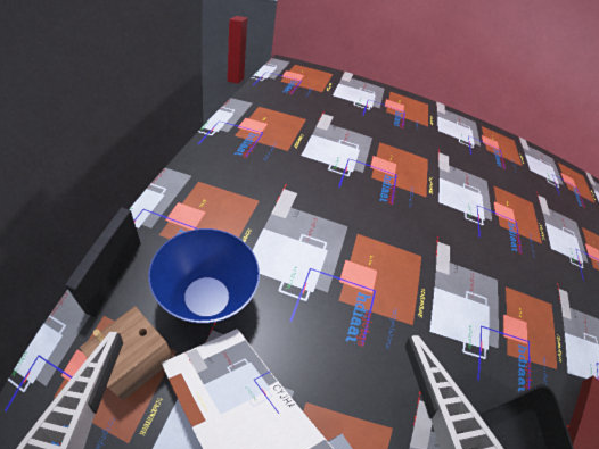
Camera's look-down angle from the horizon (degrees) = 48
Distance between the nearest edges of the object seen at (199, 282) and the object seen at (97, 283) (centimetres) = 5.7
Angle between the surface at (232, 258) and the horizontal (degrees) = 59
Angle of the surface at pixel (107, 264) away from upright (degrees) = 0
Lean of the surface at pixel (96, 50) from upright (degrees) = 0
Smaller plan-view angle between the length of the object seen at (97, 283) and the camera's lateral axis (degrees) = 75
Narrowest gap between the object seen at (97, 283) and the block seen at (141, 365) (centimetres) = 5.2
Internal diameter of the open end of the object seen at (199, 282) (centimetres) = 11.4
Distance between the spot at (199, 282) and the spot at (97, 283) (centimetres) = 12.2
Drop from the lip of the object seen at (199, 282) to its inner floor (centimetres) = 5.3
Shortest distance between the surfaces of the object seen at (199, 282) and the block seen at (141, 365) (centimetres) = 2.0
